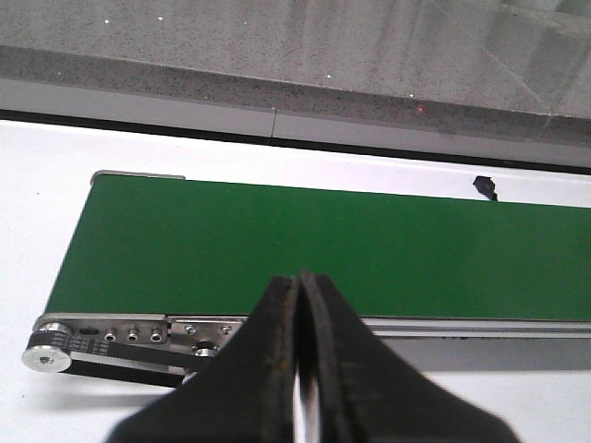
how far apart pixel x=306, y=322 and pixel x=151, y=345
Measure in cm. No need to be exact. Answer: 23 cm
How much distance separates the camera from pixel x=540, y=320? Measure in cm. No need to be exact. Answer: 36 cm
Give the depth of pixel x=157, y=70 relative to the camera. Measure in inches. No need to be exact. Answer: 21 in
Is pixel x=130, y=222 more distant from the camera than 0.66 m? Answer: no
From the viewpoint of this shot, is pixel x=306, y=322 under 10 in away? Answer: yes
